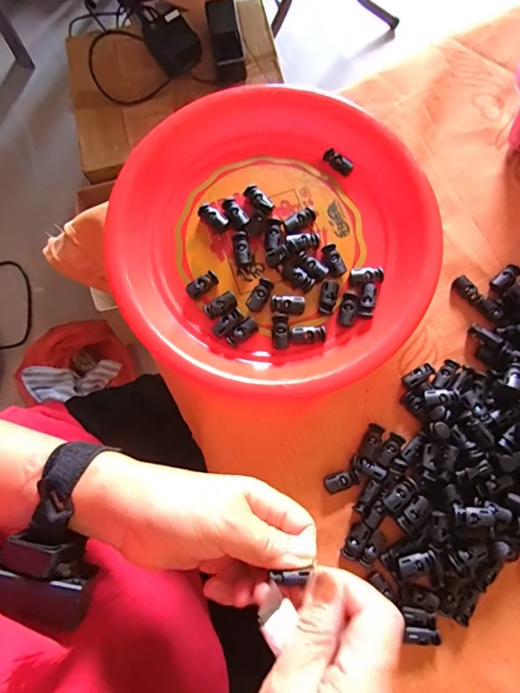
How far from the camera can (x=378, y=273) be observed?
35.3cm

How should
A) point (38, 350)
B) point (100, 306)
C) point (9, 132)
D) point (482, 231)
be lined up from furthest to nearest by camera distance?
point (9, 132)
point (38, 350)
point (100, 306)
point (482, 231)

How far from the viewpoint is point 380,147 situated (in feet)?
1.170

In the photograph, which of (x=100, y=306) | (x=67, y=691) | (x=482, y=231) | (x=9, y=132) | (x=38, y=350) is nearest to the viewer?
(x=67, y=691)

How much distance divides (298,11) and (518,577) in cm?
111.3

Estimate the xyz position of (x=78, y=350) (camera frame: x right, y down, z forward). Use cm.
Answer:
(-34.8, 0.8, 83.1)

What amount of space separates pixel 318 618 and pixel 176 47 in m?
0.885

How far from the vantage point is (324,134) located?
1.206ft

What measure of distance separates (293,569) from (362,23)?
116.5cm

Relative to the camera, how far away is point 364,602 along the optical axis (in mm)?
232

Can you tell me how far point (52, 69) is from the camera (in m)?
1.012

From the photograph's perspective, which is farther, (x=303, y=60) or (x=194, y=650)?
(x=303, y=60)

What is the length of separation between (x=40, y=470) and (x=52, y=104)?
102.7cm

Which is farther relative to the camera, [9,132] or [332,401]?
[9,132]

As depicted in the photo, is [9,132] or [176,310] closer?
[176,310]

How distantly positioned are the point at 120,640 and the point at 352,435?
0.219 meters

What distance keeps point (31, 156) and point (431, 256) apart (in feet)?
3.319

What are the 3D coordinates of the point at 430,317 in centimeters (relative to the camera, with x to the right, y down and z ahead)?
(14.6, -2.5, 37.0)

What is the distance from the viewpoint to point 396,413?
35.3 cm

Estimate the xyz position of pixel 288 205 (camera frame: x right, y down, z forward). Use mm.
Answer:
(24, -120, 370)

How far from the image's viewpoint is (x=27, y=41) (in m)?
1.011

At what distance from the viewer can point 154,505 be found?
249 mm

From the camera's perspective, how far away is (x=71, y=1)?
1.052 m
